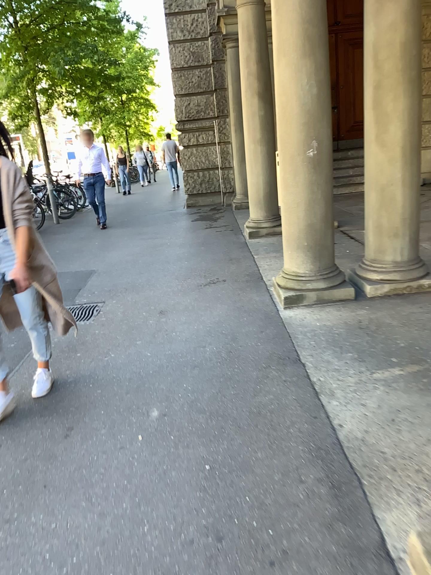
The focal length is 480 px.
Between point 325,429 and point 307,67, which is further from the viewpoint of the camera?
point 307,67

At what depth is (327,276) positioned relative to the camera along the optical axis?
3.89m

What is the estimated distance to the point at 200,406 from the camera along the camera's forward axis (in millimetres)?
2568

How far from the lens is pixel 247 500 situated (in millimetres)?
1854

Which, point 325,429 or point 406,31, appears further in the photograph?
point 406,31

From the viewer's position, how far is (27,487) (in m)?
2.08

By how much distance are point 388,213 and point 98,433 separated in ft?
8.81

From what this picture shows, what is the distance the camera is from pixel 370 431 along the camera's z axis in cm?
217

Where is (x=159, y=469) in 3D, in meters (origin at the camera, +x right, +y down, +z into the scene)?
(-0.25, 0.80, 2.10)

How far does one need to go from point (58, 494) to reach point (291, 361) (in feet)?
4.96

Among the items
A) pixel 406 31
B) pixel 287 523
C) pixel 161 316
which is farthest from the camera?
pixel 161 316

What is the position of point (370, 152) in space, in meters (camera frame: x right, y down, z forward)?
(1.20, -1.04, 3.76)

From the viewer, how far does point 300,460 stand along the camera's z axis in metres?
2.04

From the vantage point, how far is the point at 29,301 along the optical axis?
2.93m

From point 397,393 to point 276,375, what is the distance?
0.67m

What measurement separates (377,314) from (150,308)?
1.94 metres

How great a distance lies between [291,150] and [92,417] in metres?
2.34

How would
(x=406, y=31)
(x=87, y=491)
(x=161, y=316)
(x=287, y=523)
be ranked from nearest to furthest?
(x=287, y=523) < (x=87, y=491) < (x=406, y=31) < (x=161, y=316)

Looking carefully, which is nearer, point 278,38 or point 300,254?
point 278,38

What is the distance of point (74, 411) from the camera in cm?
267

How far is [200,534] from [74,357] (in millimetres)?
2005

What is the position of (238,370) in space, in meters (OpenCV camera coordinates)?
(0.13, 0.51, 2.92)

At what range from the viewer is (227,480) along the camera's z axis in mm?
1980
